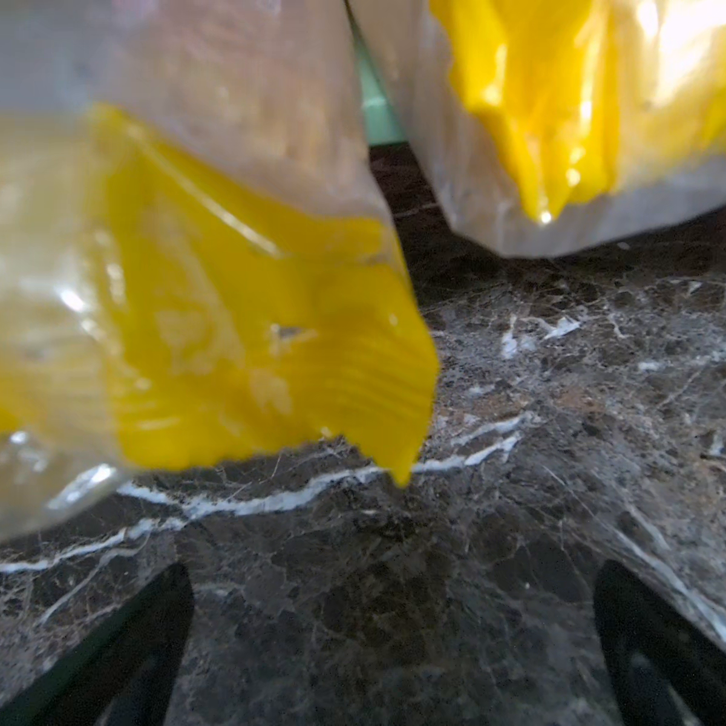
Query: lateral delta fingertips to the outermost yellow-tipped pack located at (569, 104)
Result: Right: 0.021 metres.
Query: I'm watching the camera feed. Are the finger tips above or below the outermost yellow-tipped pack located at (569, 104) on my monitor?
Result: Below.
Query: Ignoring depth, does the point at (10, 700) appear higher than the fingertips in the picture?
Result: No.
